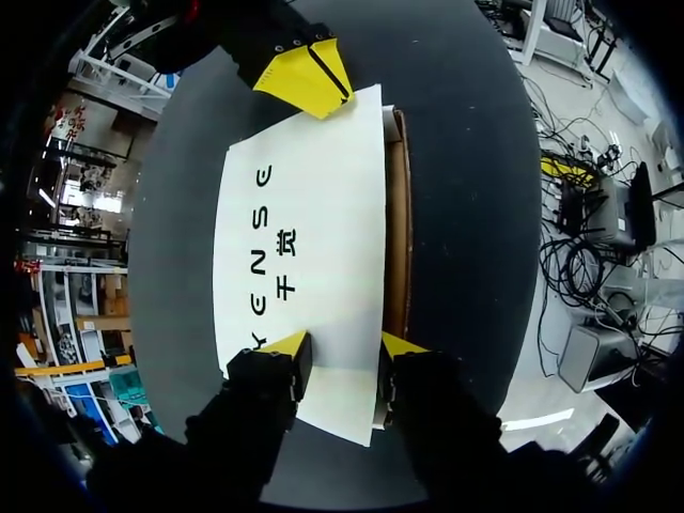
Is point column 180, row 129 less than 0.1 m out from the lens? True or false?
false

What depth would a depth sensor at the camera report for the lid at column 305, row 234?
about 0.11 m

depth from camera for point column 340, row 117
about 0.12 m

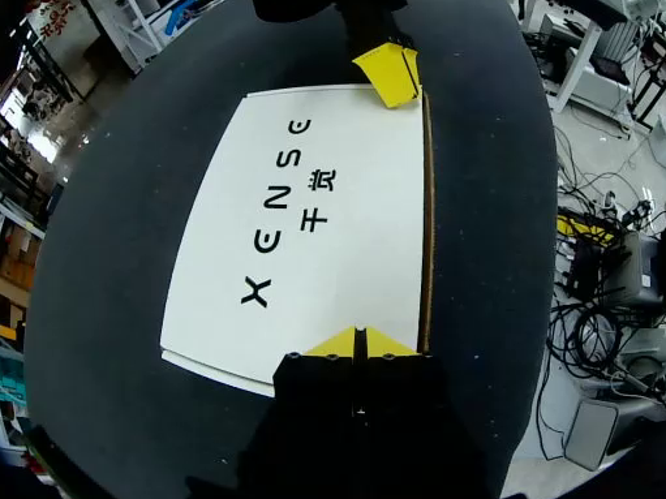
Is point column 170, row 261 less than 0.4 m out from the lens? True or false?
true

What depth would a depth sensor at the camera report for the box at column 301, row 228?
about 0.14 m

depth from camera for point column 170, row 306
about 0.14 m

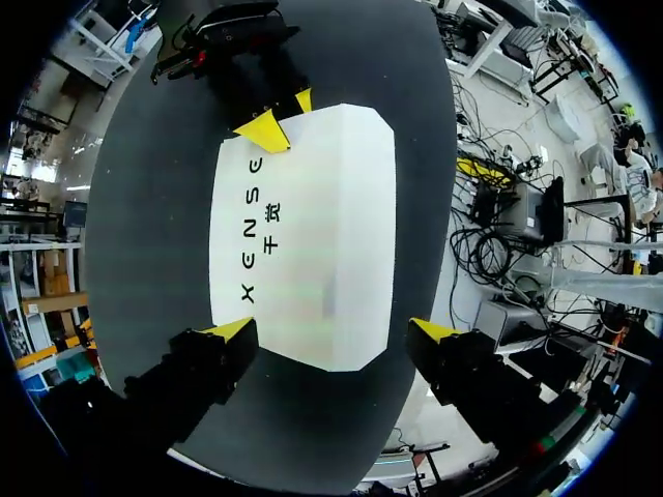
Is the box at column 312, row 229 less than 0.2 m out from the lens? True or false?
true

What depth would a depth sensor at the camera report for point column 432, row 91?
about 0.22 m

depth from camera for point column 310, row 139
about 0.15 m

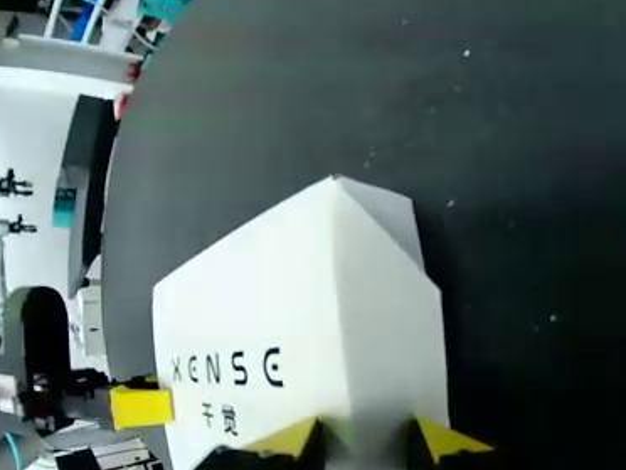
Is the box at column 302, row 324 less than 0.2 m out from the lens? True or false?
true

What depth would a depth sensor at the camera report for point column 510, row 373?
about 0.10 m

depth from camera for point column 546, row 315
about 0.09 m

